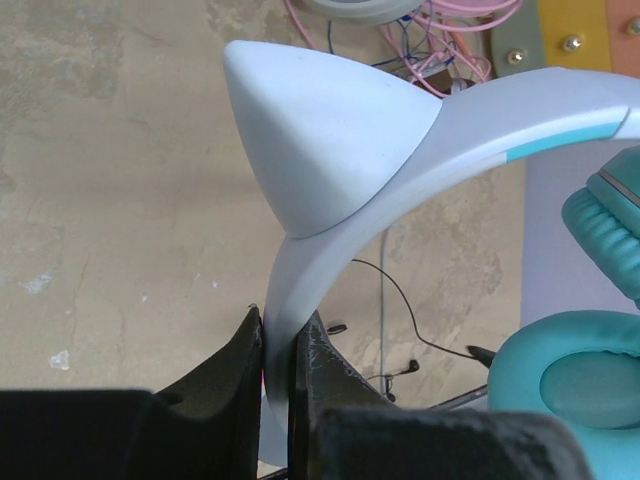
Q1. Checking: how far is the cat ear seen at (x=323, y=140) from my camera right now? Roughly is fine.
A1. approximately 93mm

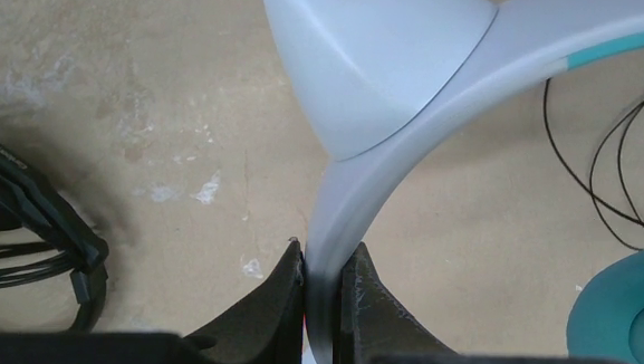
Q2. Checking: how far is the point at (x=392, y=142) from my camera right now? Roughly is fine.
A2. approximately 98mm

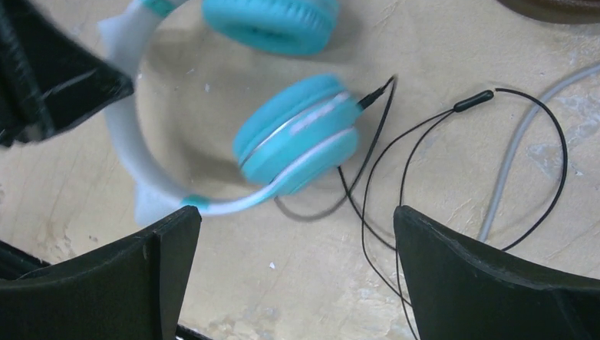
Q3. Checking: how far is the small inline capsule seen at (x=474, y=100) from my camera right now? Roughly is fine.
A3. approximately 231mm

